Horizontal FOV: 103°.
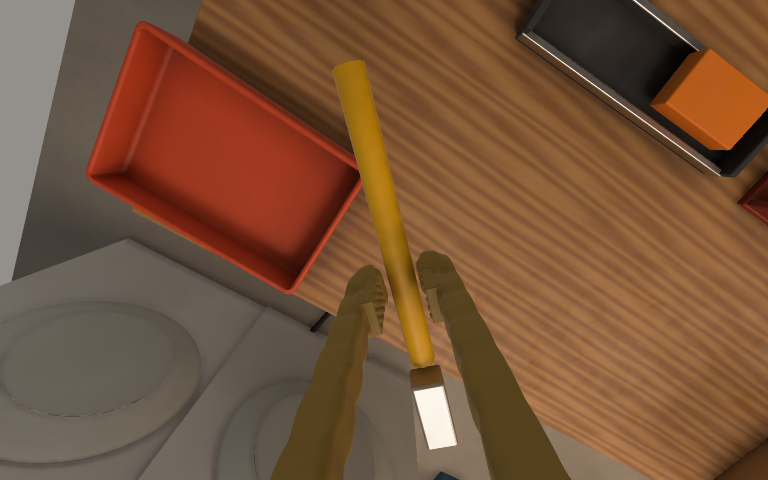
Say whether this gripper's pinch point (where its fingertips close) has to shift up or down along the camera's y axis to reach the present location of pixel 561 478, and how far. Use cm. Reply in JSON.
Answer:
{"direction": "down", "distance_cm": 1.7}

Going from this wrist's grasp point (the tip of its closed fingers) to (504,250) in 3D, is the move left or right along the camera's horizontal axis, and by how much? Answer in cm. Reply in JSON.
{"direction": "right", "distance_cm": 14.7}

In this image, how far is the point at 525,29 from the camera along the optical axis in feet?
0.99

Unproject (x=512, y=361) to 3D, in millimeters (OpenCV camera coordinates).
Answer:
(189, 179, 456)

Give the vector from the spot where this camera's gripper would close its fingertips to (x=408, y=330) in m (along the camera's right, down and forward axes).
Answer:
(0.004, 0.030, 0.010)

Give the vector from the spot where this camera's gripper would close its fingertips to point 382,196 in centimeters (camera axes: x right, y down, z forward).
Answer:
(-1.1, -4.5, -1.5)

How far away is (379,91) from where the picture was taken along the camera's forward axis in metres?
0.35

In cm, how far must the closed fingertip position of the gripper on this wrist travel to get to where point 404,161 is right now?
23.3

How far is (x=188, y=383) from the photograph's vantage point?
864 millimetres

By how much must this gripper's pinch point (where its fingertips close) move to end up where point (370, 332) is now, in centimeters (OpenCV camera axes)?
(-1.6, 1.9, -3.2)

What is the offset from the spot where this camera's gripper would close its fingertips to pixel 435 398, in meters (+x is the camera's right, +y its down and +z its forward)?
(0.020, 0.071, 0.011)

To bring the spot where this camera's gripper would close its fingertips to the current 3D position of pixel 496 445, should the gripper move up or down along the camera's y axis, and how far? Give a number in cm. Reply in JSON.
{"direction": "down", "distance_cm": 1.7}

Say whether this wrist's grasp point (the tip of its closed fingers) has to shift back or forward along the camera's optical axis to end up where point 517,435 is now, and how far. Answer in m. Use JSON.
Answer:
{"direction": "back", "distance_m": 0.111}

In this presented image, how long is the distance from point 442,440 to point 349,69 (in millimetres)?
215

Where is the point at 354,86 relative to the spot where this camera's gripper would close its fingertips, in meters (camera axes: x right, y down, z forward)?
(-0.023, -0.093, -0.030)

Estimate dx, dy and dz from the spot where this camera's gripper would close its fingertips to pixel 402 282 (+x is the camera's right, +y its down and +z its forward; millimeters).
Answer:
(0, 1, -1)

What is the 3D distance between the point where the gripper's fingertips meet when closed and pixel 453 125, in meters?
0.25

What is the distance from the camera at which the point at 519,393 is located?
0.235ft

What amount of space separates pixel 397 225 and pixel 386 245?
0.041 feet
